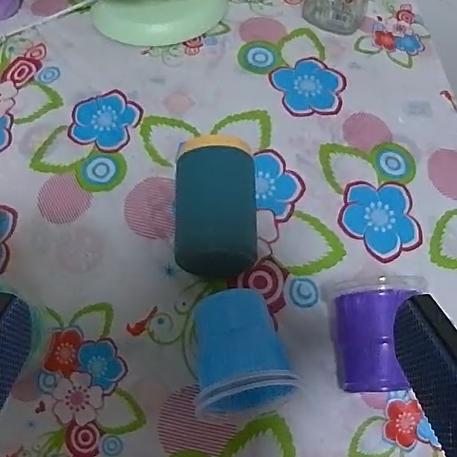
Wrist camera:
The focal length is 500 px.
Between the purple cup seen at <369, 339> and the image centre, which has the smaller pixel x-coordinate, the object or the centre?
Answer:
The centre
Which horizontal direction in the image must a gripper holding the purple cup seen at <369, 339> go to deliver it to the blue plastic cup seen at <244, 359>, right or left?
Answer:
Left
